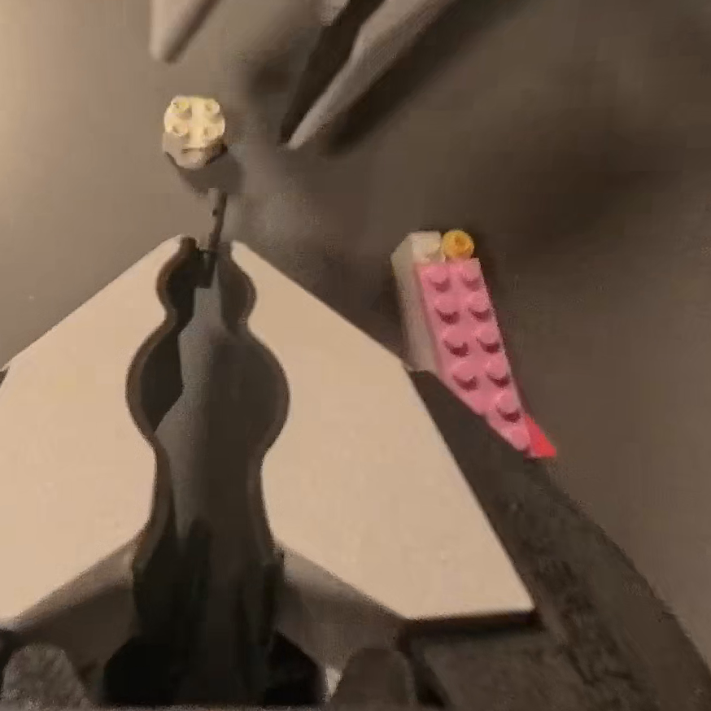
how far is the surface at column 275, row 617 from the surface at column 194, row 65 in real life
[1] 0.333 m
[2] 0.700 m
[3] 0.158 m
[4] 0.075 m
3
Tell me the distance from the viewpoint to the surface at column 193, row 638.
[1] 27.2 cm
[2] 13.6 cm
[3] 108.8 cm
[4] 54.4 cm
2
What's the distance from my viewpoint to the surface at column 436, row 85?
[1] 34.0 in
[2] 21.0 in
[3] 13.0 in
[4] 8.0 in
4
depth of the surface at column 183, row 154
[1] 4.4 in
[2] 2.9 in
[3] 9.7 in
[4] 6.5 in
4
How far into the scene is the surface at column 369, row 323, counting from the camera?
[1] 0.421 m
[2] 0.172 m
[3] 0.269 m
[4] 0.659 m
2
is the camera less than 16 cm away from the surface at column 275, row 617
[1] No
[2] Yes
2
